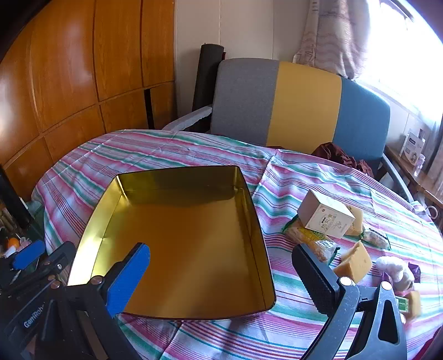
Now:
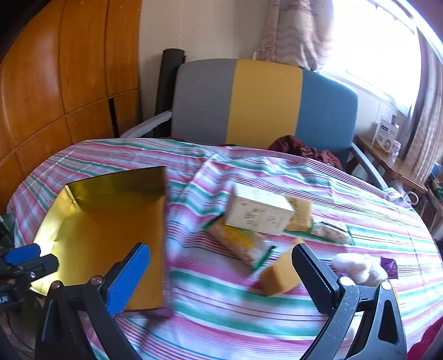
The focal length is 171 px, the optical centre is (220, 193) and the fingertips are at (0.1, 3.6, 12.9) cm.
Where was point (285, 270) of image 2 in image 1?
[356, 267]
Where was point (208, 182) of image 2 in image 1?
[273, 185]
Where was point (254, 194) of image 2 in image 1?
[327, 201]
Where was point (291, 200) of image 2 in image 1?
[348, 208]
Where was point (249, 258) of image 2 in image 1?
[322, 257]
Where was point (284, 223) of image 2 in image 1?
[346, 228]
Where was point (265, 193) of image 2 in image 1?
[333, 201]
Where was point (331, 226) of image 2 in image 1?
[376, 232]
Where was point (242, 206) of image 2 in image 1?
[322, 212]
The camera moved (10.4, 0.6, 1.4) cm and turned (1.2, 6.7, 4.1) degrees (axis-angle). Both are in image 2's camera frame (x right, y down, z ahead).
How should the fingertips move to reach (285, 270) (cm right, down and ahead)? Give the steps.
In image 1: (356, 267)
Lens distortion: too large to triangulate
Estimated depth: about 17.7 cm
Right of the camera: about 7.7 cm
Down from the camera: about 9.0 cm
From the fingertips = (right, down, depth) - fingertips = (7.7, 9.0, 17.7) - (0.1, 3.6, 12.9) = (7.6, 5.4, 4.8) cm
Would the fingertips close on that exact spot? no
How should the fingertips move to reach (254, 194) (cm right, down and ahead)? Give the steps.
In image 1: (327, 201)
Lens distortion: too large to triangulate
Estimated depth: about 25.5 cm
Right of the camera = (x - centre x) * depth / focal length = (254 - 220) * 25.5 / 171 = 5.1 cm
Down from the camera = (y - centre y) * depth / focal length = (194 - 193) * 25.5 / 171 = 0.1 cm
From the fingertips = (right, down, depth) - fingertips = (5.1, 0.1, 25.5) - (0.1, 3.6, 12.9) = (5.0, -3.5, 12.6) cm
Would the fingertips close on that exact spot? no
